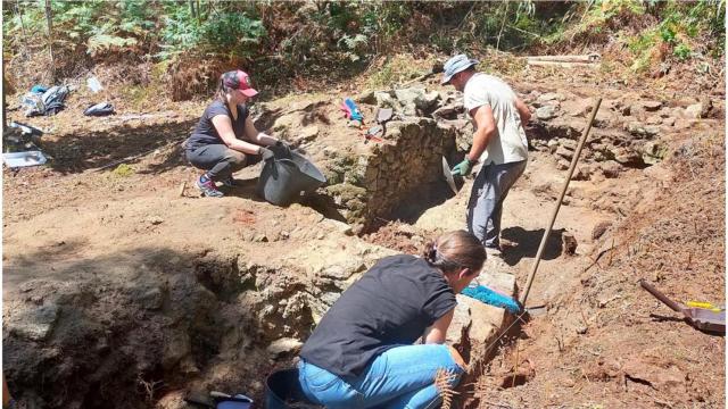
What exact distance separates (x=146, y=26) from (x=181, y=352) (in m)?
8.96

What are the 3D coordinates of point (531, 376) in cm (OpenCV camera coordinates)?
(112, 115, 390)

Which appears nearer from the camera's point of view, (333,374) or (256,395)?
(333,374)

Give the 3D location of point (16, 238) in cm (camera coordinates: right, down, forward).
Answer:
(-269, 26, 454)

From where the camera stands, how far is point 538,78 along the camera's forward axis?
877cm

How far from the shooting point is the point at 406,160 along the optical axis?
23.0 ft

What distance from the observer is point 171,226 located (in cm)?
470

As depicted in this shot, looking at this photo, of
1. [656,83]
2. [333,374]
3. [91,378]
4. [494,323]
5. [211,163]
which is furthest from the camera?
[656,83]

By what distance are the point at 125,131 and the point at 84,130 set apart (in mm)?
671

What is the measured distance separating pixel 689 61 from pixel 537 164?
2.76 m

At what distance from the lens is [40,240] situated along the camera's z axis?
4484 mm

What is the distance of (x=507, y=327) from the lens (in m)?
4.29

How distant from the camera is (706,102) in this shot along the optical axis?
6891 mm

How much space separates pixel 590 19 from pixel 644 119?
3.21 meters

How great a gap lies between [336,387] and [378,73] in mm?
7484

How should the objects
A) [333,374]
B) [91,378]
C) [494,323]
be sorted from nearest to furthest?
[333,374], [91,378], [494,323]

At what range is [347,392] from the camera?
9.04 feet

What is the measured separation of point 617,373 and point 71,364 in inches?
123

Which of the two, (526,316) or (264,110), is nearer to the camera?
(526,316)

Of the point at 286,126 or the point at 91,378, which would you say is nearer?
the point at 91,378

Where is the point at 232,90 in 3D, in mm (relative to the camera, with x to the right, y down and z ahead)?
(-1149, -1000, 5133)

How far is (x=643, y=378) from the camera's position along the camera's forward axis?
3.38m

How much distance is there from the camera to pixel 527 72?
29.7 feet
